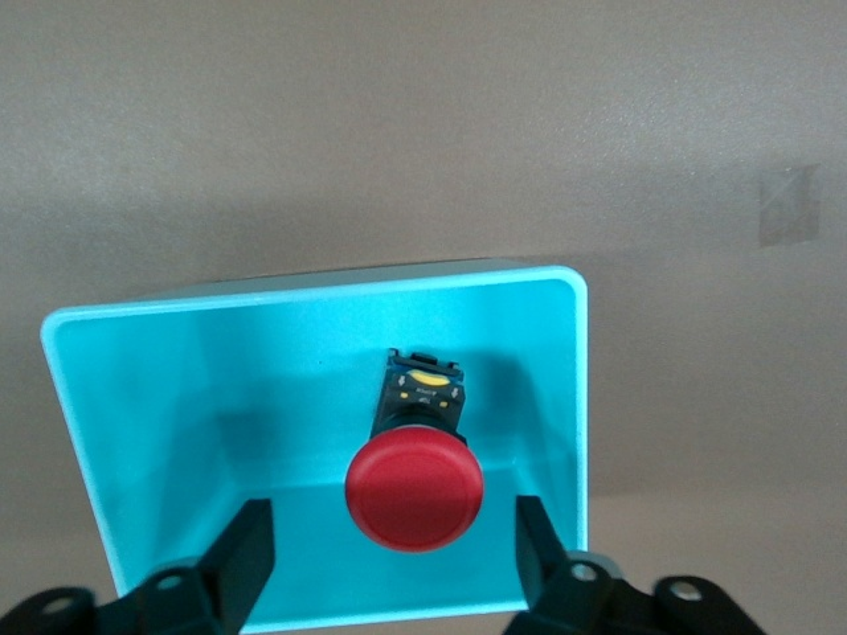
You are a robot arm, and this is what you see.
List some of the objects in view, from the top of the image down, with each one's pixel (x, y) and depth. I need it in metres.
blue plastic bin: [183, 408]; 0.189 m
red push button: [409, 488]; 0.137 m

